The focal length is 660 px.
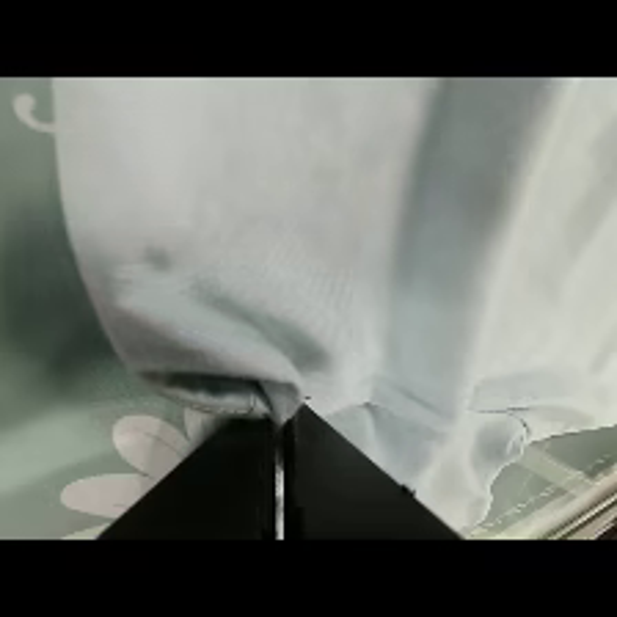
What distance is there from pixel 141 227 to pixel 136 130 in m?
0.019

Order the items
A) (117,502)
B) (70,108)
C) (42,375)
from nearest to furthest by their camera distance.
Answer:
1. (70,108)
2. (42,375)
3. (117,502)

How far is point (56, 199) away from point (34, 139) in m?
0.011

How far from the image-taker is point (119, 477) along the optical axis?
6.58 inches

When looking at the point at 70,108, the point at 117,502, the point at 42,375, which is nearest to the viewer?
the point at 70,108

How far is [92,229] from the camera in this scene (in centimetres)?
12.4

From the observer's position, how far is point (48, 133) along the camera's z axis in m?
0.111

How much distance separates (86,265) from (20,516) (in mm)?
68

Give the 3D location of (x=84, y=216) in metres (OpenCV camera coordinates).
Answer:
(-0.037, -0.019, 0.122)

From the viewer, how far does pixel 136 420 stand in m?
0.159

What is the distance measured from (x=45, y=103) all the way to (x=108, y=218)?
24 millimetres

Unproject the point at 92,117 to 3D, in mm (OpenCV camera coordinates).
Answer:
(-33, -34, 112)

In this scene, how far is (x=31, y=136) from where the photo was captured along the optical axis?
0.363 feet

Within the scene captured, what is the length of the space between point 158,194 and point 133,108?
0.017 m

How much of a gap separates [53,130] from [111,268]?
0.029m

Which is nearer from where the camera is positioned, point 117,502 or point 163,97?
point 163,97

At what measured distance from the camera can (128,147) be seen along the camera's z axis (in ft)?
0.388

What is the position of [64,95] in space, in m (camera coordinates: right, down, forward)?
(-0.037, -0.037, 0.109)

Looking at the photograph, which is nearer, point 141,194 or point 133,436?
point 141,194

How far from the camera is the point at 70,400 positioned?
14.6 centimetres

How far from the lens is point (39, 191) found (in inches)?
4.58

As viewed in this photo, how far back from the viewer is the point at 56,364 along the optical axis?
5.45 inches
